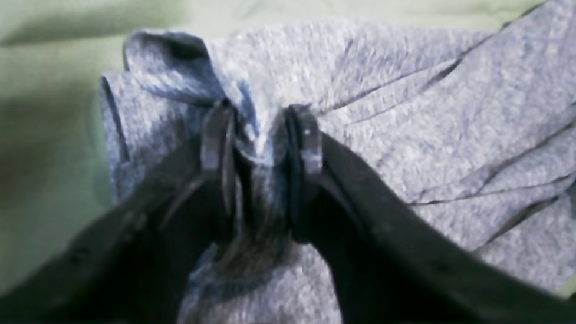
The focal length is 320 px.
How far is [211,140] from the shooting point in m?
0.088

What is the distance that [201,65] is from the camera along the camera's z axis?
4.46 inches

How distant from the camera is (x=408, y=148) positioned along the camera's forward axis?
16.0 cm

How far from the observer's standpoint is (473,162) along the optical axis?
0.176 meters

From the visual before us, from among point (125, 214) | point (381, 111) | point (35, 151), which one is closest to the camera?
point (125, 214)

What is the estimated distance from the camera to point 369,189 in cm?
7.7

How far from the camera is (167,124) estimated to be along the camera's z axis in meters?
0.114

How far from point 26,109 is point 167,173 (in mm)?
76

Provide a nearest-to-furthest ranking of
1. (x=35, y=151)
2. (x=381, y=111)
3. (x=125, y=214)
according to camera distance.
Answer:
(x=125, y=214) < (x=35, y=151) < (x=381, y=111)

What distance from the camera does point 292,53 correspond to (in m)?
0.131

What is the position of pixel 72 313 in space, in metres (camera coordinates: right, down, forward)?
(-0.034, 0.024, 0.049)

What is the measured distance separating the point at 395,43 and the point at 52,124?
0.154 metres

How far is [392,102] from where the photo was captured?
162 mm

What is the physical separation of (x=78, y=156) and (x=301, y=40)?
0.100m

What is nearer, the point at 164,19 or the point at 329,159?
the point at 329,159

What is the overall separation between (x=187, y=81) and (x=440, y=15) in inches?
6.35

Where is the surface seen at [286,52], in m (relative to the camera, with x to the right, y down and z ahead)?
(-0.001, -0.045, 0.130)

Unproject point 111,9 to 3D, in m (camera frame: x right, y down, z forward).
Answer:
(-0.071, -0.061, 0.121)

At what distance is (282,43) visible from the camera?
13.0cm

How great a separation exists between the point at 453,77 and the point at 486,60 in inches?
1.14

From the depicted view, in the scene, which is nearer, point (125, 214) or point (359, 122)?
point (125, 214)

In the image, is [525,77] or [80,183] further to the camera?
[525,77]

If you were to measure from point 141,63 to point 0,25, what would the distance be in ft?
0.175
